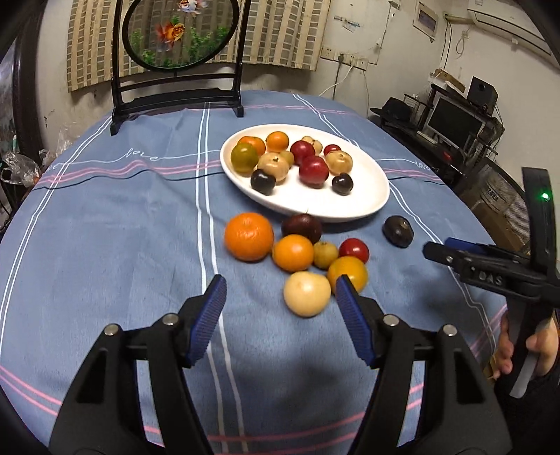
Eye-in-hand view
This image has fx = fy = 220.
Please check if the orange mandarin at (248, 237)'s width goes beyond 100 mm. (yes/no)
no
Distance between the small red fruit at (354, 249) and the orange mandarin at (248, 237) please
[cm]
approximately 10.3 cm
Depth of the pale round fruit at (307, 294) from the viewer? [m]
approximately 0.160 m
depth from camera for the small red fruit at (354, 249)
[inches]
approximately 8.0 in
